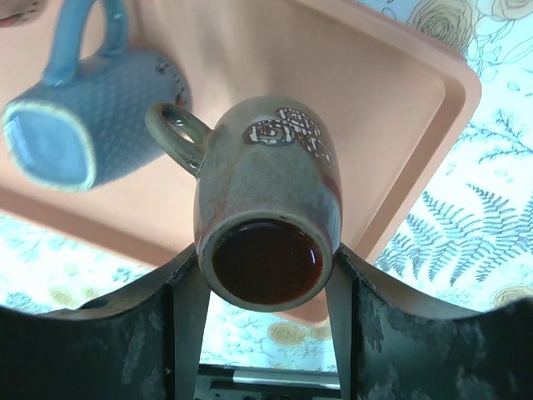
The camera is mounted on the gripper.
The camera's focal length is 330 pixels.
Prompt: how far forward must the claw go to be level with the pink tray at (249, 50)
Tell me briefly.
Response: About 11.6 centimetres along the axis.

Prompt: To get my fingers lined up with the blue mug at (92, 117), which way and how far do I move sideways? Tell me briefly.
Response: Something like 7.6 centimetres left.

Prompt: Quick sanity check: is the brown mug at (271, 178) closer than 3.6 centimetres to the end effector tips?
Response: no

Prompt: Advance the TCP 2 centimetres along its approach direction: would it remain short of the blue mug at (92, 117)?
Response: yes

